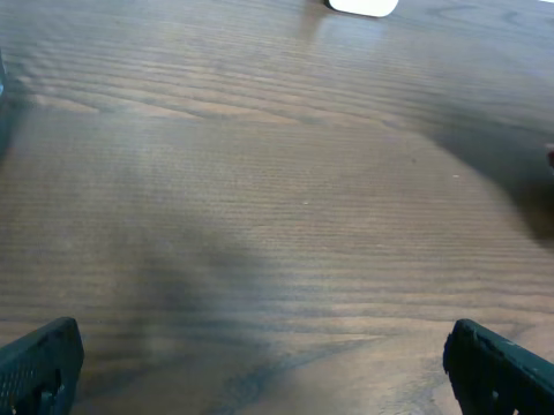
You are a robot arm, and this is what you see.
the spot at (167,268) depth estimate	8.5 in
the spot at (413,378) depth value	8.4 in
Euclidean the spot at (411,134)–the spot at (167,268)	9.7 in
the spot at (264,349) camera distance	8.0 in
